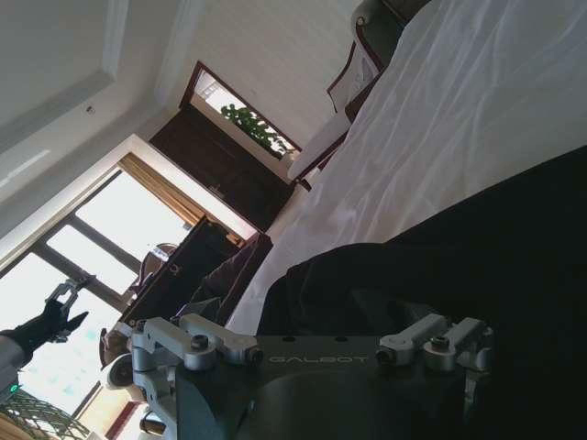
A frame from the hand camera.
> Give me the range from the camera to the spot at pixel 249,120. Report lengths in m. Digits only.
5.06
> Give me the range from the camera to the spot at pixel 82,50. Report lengths in m. Digits only.
3.15
> Give me the range from the camera to the spot at pixel 460,153. Report lengths in m. Digits only.
0.36
> Give me the range from the camera to the spot at pixel 60,130. Report lengths in m. Digits only.
3.61
